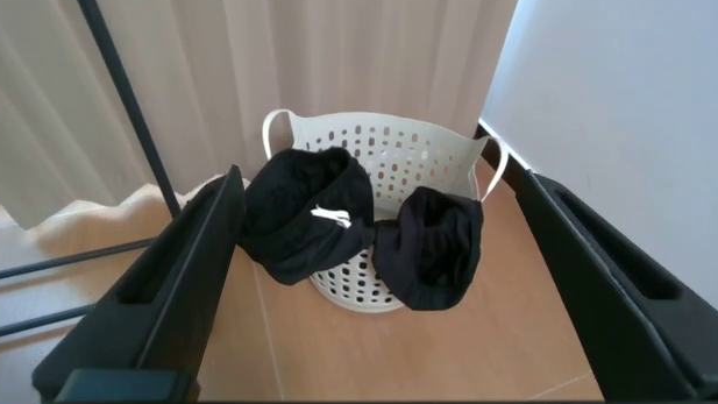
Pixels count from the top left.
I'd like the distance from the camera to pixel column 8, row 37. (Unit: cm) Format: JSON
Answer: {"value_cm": 71.4}
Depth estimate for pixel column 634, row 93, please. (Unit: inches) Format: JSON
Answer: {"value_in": 31.9}
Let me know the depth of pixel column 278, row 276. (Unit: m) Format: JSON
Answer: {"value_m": 0.583}
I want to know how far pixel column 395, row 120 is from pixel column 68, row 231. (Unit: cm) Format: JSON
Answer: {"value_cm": 91.0}
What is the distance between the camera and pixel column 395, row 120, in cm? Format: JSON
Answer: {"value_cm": 90.5}
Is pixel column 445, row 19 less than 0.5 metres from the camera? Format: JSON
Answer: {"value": false}
